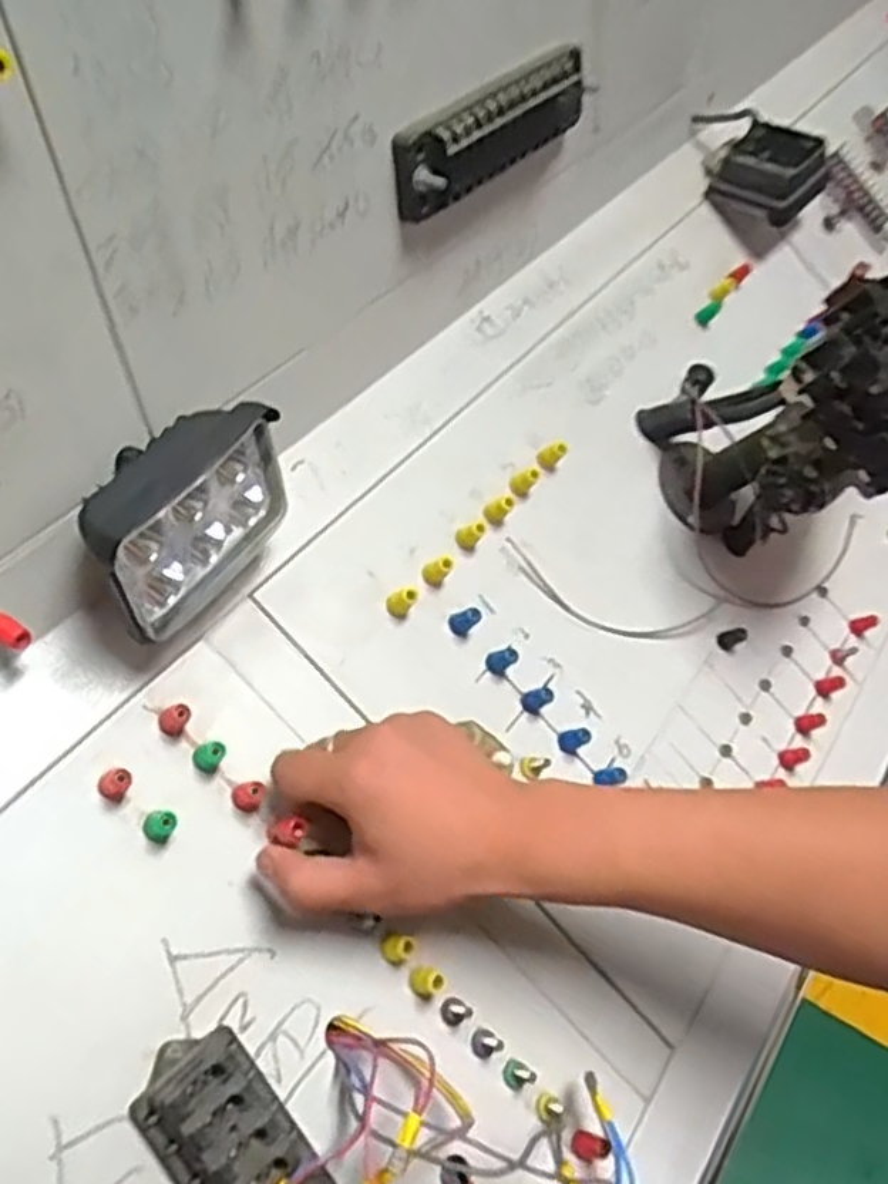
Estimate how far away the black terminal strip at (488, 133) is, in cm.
58.6
